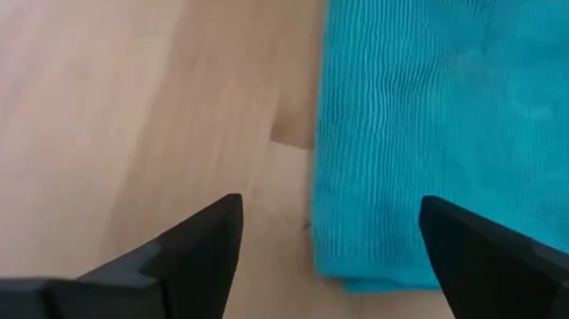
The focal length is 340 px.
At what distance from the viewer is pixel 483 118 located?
0.451 ft

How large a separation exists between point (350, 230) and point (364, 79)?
0.06 m

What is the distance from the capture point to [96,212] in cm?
12.4

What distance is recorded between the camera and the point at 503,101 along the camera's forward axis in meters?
0.14

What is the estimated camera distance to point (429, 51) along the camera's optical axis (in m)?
0.14

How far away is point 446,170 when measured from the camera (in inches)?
5.15

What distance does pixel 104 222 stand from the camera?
123 mm

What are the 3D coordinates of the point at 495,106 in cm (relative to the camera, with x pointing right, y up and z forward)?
(8.9, 2.2, 13.9)

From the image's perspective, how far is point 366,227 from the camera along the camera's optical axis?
124 mm

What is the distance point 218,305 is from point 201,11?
0.377ft

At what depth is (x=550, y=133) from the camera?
0.456 ft

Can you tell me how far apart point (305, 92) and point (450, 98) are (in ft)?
0.19

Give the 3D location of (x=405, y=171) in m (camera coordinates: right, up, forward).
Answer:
(0.046, -0.005, 0.129)

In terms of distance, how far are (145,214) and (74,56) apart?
69mm

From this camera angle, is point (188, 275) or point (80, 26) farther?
point (80, 26)

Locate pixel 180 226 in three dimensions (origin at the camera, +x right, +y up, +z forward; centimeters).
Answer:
(-2.6, -1.7, 8.6)

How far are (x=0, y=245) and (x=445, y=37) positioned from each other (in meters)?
0.18

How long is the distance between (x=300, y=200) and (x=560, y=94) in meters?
0.12

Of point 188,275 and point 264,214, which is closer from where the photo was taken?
point 188,275

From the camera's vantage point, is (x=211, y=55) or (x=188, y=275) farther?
(x=211, y=55)

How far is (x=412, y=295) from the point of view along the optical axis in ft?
0.42
